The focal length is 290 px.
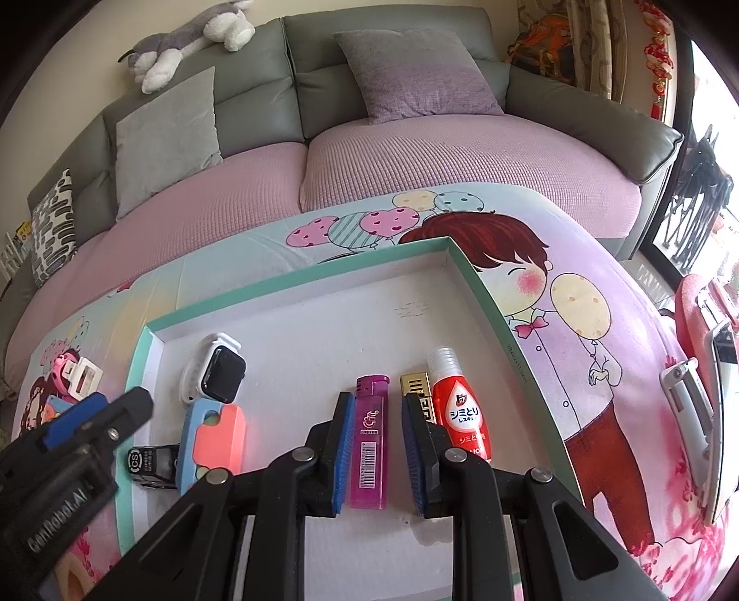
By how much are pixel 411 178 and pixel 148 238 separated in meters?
0.503

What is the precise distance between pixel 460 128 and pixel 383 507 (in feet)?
2.207

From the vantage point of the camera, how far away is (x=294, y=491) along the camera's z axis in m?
0.064

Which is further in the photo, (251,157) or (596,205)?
(251,157)

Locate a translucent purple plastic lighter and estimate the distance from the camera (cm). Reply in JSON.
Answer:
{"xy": [370, 444], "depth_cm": 14.7}

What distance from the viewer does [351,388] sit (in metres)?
0.180

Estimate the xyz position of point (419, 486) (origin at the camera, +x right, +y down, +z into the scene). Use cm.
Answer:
(1.3, 4.6, 7.2)

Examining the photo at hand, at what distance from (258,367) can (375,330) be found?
9.2 centimetres

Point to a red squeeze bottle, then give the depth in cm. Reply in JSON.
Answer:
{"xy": [462, 416], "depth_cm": 14.1}

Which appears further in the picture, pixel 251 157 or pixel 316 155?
pixel 251 157

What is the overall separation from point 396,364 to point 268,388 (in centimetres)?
9.1

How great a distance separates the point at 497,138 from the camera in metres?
0.449

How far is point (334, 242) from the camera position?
10.86 inches

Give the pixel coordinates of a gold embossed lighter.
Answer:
(416, 386)

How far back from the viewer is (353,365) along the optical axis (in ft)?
0.623

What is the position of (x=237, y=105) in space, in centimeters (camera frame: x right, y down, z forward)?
(-42.1, -67.9, 59.7)

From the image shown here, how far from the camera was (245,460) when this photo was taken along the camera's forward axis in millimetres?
158

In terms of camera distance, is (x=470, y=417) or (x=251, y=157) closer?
(x=470, y=417)

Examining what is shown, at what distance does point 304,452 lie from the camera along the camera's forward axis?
8.0cm

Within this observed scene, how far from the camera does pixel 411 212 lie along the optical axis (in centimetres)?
29.3
